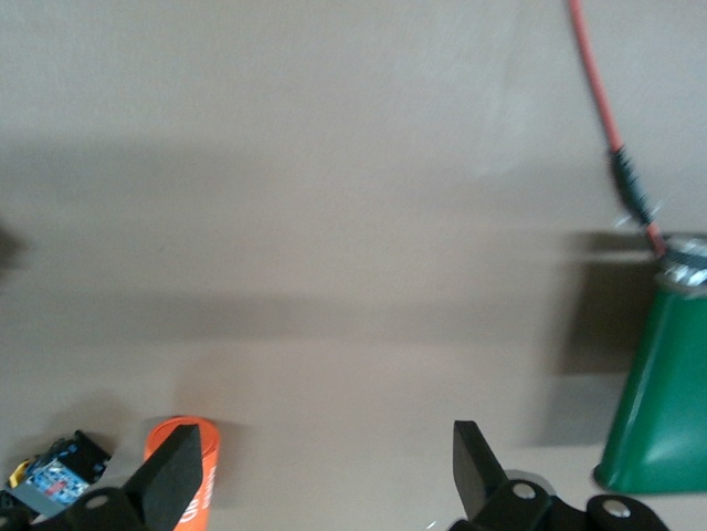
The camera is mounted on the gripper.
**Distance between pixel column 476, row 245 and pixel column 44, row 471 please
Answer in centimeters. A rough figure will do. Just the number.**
32

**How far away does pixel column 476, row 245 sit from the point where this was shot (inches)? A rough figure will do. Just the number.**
11

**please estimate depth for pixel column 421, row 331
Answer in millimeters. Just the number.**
305

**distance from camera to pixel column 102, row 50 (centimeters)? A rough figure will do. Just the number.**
22

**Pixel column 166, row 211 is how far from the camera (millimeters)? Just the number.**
253

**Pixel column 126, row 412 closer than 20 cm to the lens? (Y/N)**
N.

